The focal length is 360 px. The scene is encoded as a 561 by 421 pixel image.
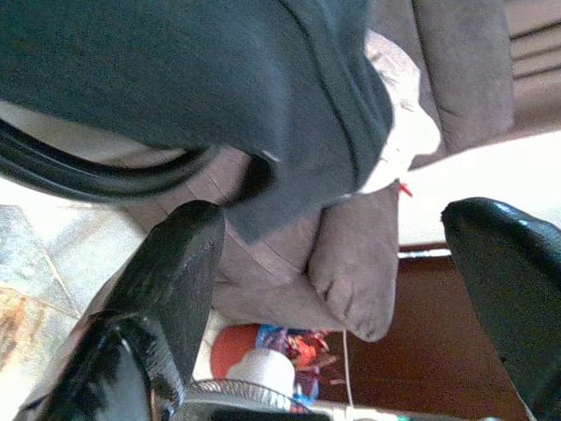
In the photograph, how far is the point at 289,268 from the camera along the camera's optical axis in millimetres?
699

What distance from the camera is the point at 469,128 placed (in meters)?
1.021

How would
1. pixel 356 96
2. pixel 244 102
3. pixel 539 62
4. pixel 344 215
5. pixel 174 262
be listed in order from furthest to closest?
pixel 539 62, pixel 344 215, pixel 356 96, pixel 244 102, pixel 174 262

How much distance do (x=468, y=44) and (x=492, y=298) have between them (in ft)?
3.276

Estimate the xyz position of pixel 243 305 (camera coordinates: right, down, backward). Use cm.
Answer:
(-9.0, 23.6, -85.0)

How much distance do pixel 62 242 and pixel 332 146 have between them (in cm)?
76.3

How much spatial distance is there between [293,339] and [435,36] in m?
0.858

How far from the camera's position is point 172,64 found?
8.2 centimetres

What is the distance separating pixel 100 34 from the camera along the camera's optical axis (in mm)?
74

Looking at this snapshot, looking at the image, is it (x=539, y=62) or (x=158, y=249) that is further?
(x=539, y=62)

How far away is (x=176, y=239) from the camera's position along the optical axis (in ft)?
0.236

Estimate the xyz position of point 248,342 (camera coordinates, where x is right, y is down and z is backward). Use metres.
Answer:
(-0.078, 0.327, -0.857)

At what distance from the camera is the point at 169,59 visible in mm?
82

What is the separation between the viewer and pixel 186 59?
84 millimetres

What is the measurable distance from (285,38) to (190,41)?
28 millimetres

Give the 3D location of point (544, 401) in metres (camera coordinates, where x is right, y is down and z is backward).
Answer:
(0.050, 0.037, -0.068)

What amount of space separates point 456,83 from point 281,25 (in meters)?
1.004

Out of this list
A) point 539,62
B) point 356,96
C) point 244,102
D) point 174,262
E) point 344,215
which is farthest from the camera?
point 539,62

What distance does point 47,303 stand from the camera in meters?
0.690

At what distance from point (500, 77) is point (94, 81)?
1.100 metres

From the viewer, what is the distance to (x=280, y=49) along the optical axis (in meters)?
0.098

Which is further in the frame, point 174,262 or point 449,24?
point 449,24

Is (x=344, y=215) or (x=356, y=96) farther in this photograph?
(x=344, y=215)
